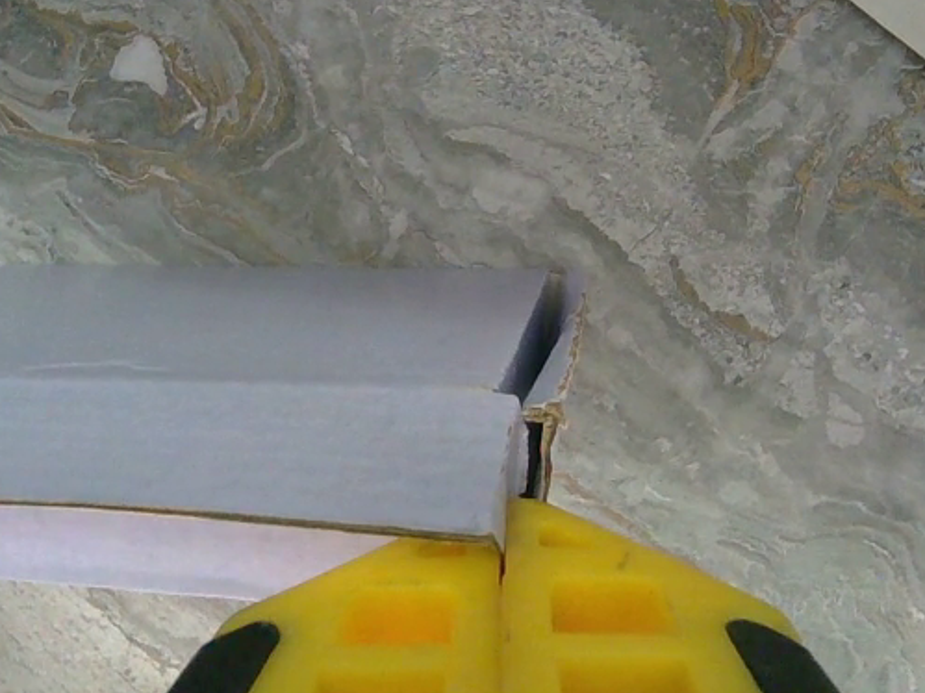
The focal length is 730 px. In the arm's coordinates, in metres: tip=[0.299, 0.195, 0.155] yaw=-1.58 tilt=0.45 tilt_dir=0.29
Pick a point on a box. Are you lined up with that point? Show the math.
Box: pixel (340, 430)
Spot straight below the gripper: (561, 375)
Gap right in the picture ≈ -0.018 m
Gap up in the picture ≈ 0.016 m (measured in the arm's xy plane; from this camera angle, the point appears below the landing spot)
Picture right, in the arm's axes = (cos(yaw), sin(yaw)) = (cos(-1.58), sin(-1.58)) = (-0.009, -1.000)
Picture up, in the arm's axes = (-sin(yaw), cos(yaw)) = (1.000, -0.009)
Move = gap right × picture right + gap up × picture up = -0.018 × (-0.009, -1.000) + 0.016 × (1.000, -0.009) = (0.016, 0.018) m
Goal = tip + move = (0.299, 0.195) + (0.016, 0.018) = (0.315, 0.213) m
Length of the move = √(0.016² + 0.018²) = 0.024 m
Lined up (within 0.02 m)? 0.024 ≥ 0.02, so no
